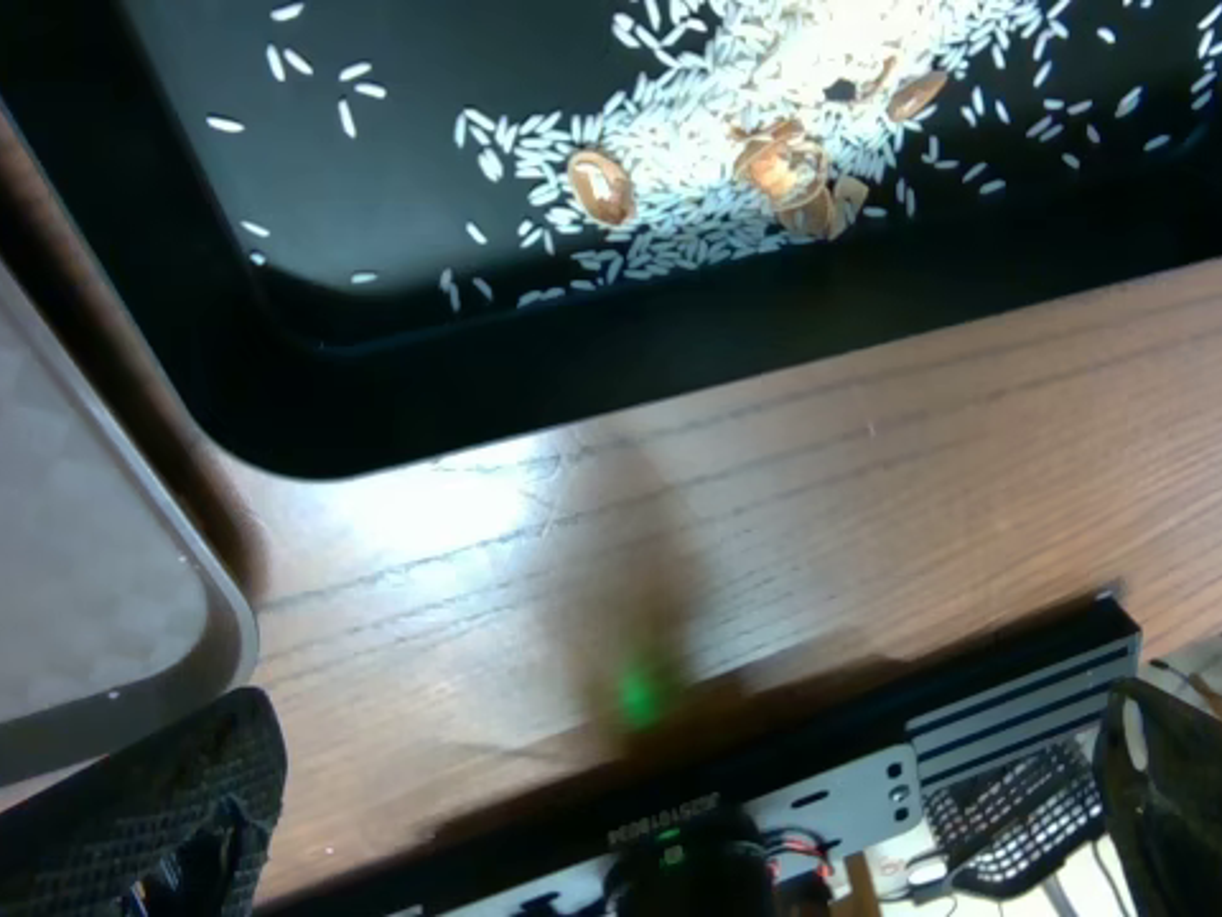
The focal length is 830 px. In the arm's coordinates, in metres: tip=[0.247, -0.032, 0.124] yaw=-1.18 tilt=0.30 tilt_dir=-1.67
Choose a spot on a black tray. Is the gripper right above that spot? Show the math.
Black tray: pixel (337, 378)
Going straight down, the gripper lands at: (535, 316)
Offset right in the picture ~ -0.049 m
Offset up in the picture ~ -0.010 m
Picture right, in the arm's axes = (cos(yaw), sin(yaw)) = (cos(-1.18), sin(-1.18)) = (0.381, -0.925)
Picture up, in the arm's axes = (-sin(yaw), cos(yaw)) = (0.925, 0.381)
Move = offset right * picture right + offset up * picture up = -0.049 * (0.381, -0.925) + (-0.010) * (0.925, 0.381) = (-0.028, 0.042) m
Target = tip + move = (0.247, -0.032) + (-0.028, 0.042) = (0.219, 0.010) m
Distance to move = sqrt((-0.028)**2 + 0.042**2) = 0.050 m
Lined up (within 0.02 m)? 0.050 >= 0.02, so no
